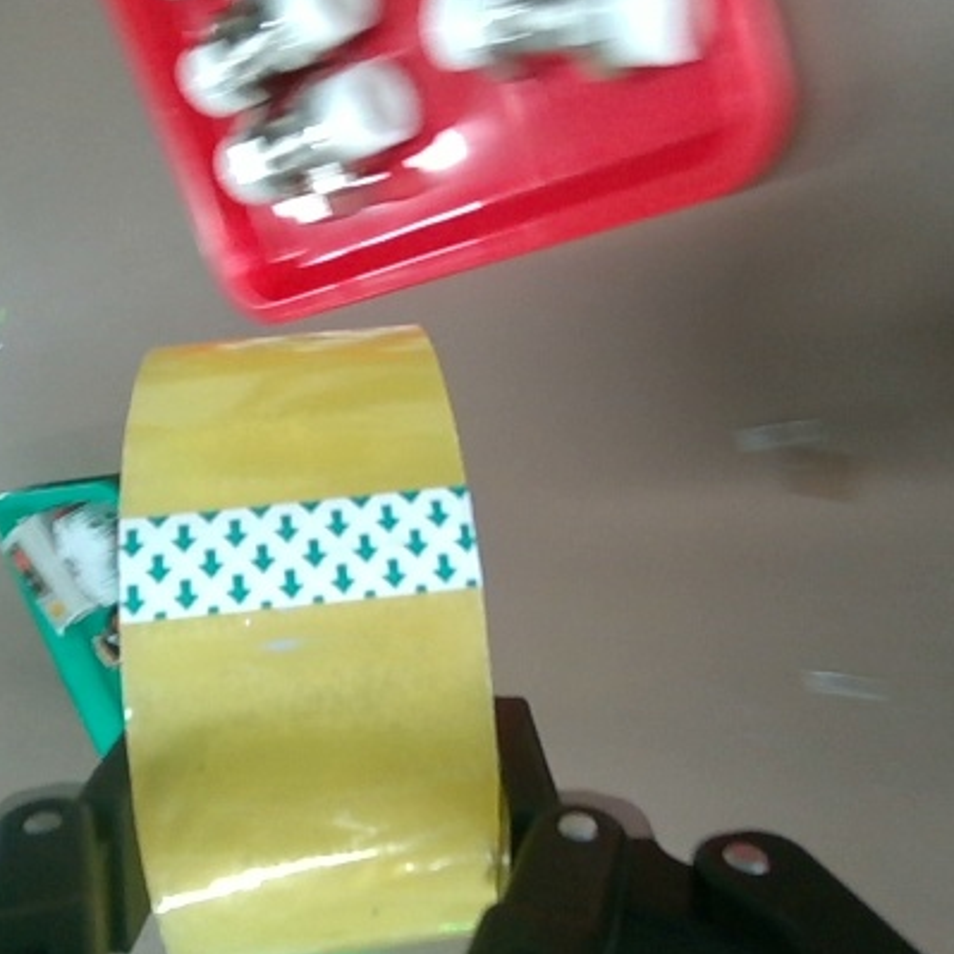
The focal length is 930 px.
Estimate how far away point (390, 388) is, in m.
0.151
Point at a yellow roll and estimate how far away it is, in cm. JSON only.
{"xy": [312, 716], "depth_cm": 13.2}
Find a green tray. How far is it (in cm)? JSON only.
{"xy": [94, 685], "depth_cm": 90.1}
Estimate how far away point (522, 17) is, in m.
0.359
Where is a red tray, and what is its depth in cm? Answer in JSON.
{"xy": [546, 159], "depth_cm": 42.2}
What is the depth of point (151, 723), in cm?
13.2
